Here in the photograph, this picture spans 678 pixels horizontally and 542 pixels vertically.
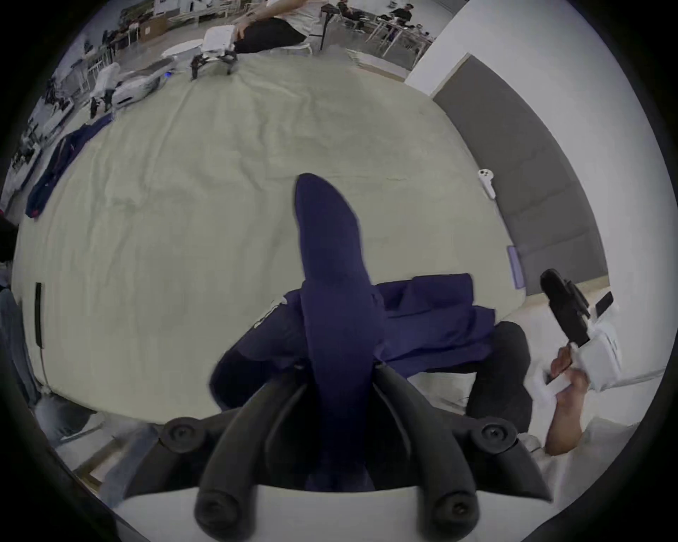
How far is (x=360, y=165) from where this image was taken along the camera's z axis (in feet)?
1.300

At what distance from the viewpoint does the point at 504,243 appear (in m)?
0.587

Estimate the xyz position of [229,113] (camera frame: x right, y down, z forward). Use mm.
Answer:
(-247, -356, 314)

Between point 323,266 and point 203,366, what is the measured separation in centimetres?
25.5

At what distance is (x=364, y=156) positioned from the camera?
0.410 meters

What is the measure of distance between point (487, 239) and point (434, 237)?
0.279 m

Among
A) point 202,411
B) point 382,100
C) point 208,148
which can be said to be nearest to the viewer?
point 202,411

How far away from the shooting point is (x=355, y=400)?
3.23 inches

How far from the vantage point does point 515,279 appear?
21.40 inches

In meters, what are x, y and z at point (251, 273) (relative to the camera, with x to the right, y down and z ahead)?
(-0.127, 0.003, 0.274)

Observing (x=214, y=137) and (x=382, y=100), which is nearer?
(x=214, y=137)

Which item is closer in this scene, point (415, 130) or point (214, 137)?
point (214, 137)

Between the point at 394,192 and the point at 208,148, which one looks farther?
the point at 394,192

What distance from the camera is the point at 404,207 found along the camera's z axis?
1.355 ft

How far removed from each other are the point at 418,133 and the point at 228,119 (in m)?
0.580

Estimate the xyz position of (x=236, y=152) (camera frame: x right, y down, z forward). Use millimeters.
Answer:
(-192, -223, 301)

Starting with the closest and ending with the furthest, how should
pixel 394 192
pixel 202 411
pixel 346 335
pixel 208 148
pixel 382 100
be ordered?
pixel 346 335 < pixel 202 411 < pixel 208 148 < pixel 394 192 < pixel 382 100

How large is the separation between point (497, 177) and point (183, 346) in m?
1.065

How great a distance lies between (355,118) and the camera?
1.449 feet

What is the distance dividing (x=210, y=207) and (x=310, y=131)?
27.3cm

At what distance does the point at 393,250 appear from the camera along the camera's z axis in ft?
1.223

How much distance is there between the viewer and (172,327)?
0.212 meters

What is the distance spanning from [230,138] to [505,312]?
2.842 ft
